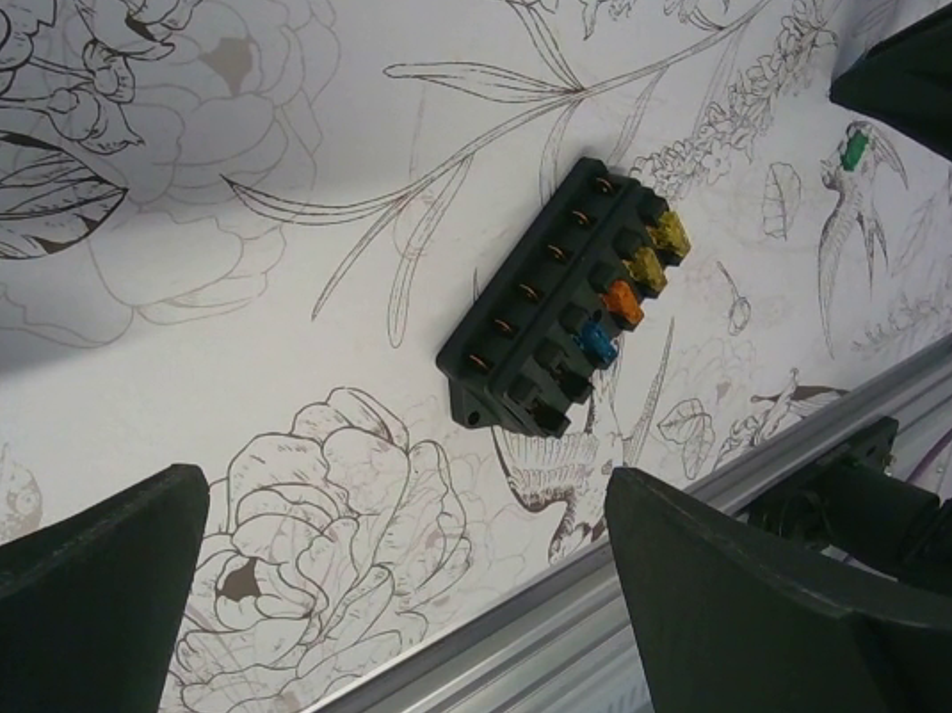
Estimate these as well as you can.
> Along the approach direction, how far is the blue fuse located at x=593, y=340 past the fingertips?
About 0.084 m along the axis.
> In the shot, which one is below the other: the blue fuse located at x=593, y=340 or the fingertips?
In the shot, the fingertips are below the blue fuse located at x=593, y=340.
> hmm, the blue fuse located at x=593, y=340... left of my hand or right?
I'd say right.
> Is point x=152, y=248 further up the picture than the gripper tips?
Yes.
